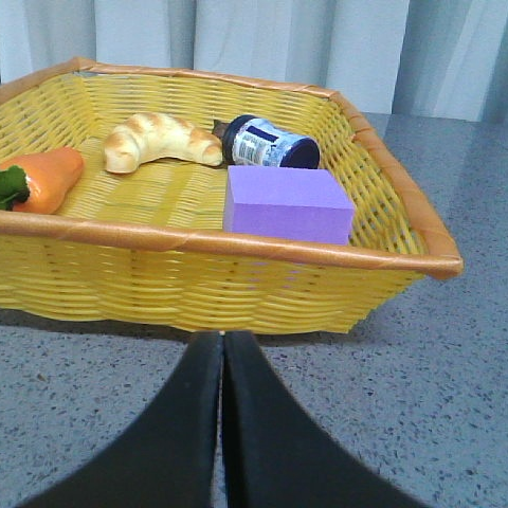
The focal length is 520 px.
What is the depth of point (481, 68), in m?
0.70
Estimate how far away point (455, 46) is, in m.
0.68
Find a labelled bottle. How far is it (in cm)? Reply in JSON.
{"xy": [252, 142], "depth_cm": 42.8}
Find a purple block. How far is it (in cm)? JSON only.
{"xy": [292, 203], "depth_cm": 26.7}
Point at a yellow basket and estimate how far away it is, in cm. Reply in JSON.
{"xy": [134, 249], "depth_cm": 21.0}
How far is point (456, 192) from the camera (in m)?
0.48
